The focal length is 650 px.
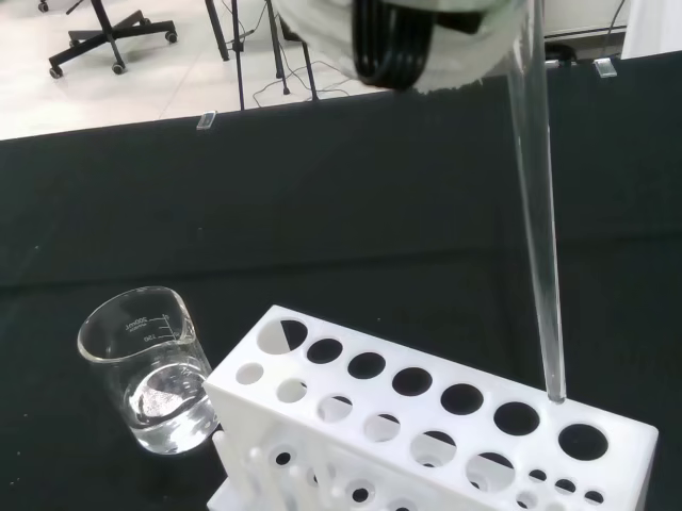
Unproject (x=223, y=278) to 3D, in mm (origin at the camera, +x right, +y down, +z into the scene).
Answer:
(-111, 20, 596)

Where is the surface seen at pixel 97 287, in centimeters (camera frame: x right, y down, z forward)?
(-23.2, 3.0, 61.7)

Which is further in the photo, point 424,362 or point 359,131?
point 359,131

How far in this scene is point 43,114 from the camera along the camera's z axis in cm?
301.2

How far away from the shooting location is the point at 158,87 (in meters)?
3.018

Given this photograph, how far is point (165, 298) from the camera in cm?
43.8

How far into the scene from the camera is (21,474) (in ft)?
1.510

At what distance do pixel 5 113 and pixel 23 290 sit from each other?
2.874 m

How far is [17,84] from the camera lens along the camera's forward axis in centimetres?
338.0

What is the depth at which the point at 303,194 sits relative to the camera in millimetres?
685

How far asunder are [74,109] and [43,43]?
1.163m

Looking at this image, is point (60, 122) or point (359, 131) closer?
point (359, 131)

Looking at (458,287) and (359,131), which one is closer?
(458,287)

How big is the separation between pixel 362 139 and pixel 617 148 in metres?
0.272

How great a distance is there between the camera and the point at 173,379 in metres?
0.423

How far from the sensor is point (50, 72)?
11.215ft

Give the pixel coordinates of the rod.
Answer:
(535, 203)

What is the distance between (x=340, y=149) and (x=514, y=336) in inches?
13.70
